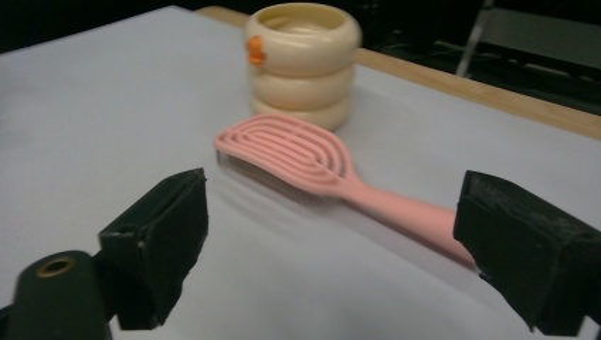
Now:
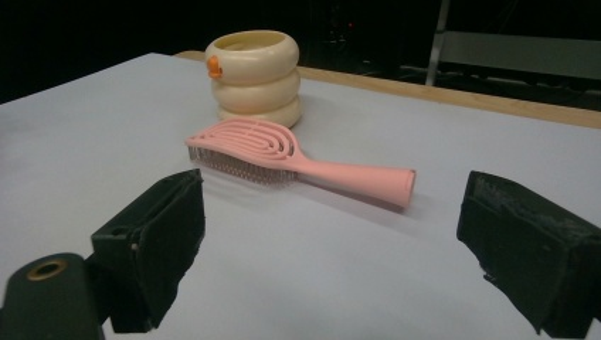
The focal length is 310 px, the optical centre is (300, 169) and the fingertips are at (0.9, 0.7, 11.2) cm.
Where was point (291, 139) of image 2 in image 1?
[343, 154]
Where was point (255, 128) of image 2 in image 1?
[299, 132]
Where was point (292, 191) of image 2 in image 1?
[339, 220]
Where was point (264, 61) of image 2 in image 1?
[316, 50]
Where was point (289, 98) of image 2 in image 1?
[339, 96]
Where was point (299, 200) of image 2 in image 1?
[347, 233]
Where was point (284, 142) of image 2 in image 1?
[334, 157]
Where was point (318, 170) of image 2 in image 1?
[377, 203]
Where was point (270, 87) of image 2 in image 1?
[318, 81]
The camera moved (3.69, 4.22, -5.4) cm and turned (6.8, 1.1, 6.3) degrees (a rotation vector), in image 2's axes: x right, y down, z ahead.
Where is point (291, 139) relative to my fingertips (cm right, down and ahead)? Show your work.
Same point in image 1: (343, 154)
Lens distortion: small
Corrected for the turn = (343, 154) rotated by (-6.8, -1.1, -6.3) degrees = (337, 186)
Shift in y = 186 - 139 = 47 px
Pixels from centre = 186 - 169 = 17 px
Depth = (focal length × move down - pixels from centre × move ahead) / shift = (310 × 4.22 - 17 × (-5.4)) / 47 = (1308.2 - (-91.8)) / 47 = 1400 / 47 = 29.8 cm
Right of the camera = (x - centre x) × depth / focal length = (291 - 300) × 29.8 / 310 = -0.9 cm
Down from the camera = (y - centre y) × depth / focal length = (139 - 169) × 29.8 / 310 = -2.9 cm
Offset = (right, down, depth) - fingertips = (-0.9, -2.9, 29.8) - (0.9, 0.7, 11.2) = (-1.8, -3.6, 18.6) cm
Between the fingers? no
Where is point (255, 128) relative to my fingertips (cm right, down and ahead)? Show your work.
Same point in image 1: (299, 132)
Lens distortion: small
Corrected for the turn = (299, 132) rotated by (-6.8, -1.1, -6.3) degrees = (291, 170)
Shift in y = 170 - 128 = 42 px
Pixels from centre = 170 - 169 = 1 px
Depth = (focal length × move down - pixels from centre × move ahead) / shift = (310 × 4.22 - 1 × (-5.4)) / 42 = (1308.2 - (-5.4)) / 42 = 1313.6 / 42 = 31.3 cm
Right of the camera = (x - centre x) × depth / focal length = (255 - 300) × 31.3 / 310 = -4.5 cm
Down from the camera = (y - centre y) × depth / focal length = (128 - 169) × 31.3 / 310 = -4.1 cm
Offset = (right, down, depth) - fingertips = (-4.5, -4.1, 31.3) - (0.9, 0.7, 11.2) = (-5.4, -4.8, 20.1) cm
Between the fingers? no
